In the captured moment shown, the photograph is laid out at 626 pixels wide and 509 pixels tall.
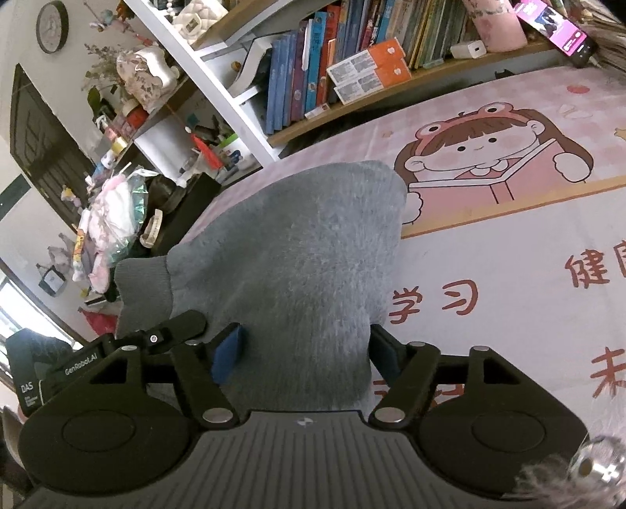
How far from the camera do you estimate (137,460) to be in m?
0.038

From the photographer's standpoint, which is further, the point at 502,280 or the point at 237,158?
the point at 237,158

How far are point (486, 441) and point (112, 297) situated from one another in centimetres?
89.6

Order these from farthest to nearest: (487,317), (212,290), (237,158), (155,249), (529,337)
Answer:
(237,158)
(155,249)
(212,290)
(487,317)
(529,337)

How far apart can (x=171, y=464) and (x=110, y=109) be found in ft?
4.682

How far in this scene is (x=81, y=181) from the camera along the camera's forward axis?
1.458m

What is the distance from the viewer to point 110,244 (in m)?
0.608

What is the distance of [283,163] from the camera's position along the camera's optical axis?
578 mm

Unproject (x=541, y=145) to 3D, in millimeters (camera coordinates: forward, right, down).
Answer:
(188, 223, -108)

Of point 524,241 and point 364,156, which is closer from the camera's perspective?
point 524,241

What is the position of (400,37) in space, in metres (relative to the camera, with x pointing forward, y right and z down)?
(0.405, 0.183, -0.418)

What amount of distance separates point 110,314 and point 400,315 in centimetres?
270.3

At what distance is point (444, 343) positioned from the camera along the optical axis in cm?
14.3

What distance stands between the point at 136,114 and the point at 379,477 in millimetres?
938

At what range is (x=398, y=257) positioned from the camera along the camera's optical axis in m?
0.212

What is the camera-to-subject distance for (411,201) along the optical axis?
0.249m

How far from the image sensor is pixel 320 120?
21.23 inches

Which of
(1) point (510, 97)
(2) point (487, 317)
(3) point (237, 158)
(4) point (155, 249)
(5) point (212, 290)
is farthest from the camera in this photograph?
(3) point (237, 158)

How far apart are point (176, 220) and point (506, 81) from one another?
2.432 ft

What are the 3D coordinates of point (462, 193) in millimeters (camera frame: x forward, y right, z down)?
(215, 135, -57)

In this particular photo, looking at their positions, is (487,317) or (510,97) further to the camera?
(510,97)

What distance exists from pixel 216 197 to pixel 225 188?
0.061 meters

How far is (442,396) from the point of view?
0.387 feet
